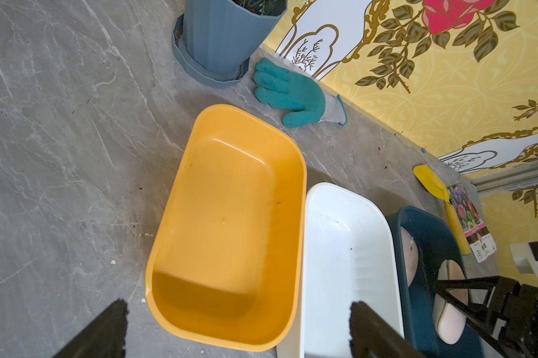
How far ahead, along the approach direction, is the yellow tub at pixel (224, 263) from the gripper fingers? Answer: 16.6 cm
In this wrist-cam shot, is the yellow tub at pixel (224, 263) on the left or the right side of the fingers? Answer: Left
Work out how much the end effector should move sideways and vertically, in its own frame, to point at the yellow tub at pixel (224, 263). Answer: Left by 1.3 cm, down by 14.1 cm
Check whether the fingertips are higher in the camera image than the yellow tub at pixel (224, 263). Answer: No
